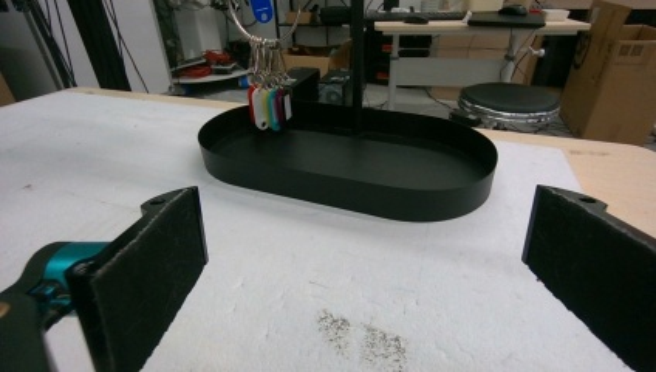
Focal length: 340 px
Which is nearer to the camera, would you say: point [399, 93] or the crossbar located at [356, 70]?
The crossbar located at [356, 70], I think.
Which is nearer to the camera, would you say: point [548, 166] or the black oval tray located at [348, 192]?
The black oval tray located at [348, 192], I think.
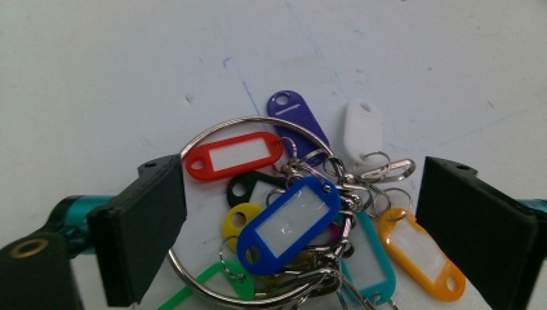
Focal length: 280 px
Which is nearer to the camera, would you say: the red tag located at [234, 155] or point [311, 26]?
The red tag located at [234, 155], I think.
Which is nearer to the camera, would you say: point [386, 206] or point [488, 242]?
Point [488, 242], I think.
